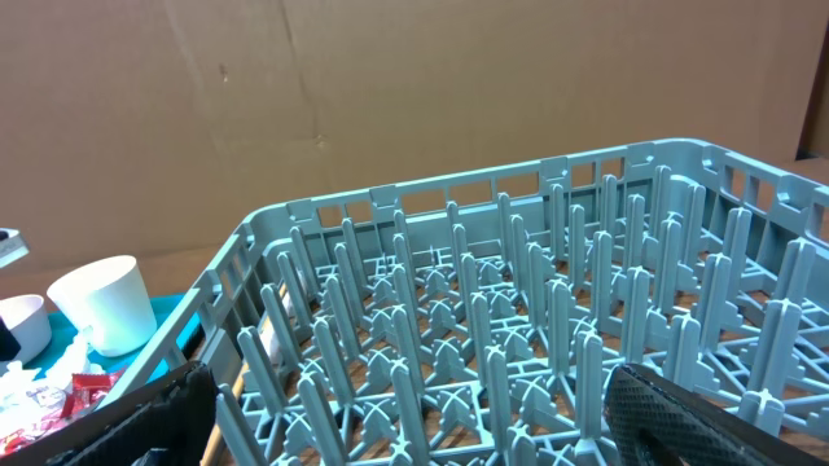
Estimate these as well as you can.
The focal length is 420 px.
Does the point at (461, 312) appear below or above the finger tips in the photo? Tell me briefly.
The point at (461, 312) appears above the finger tips in the photo.
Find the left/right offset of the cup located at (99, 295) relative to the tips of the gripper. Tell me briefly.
About 291 mm left, I think.
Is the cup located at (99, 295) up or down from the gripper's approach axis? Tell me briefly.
Move the gripper down.
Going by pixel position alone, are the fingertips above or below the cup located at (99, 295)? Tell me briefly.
In the picture, the fingertips are below the cup located at (99, 295).
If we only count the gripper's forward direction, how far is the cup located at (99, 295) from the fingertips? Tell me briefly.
About 252 mm along the axis.
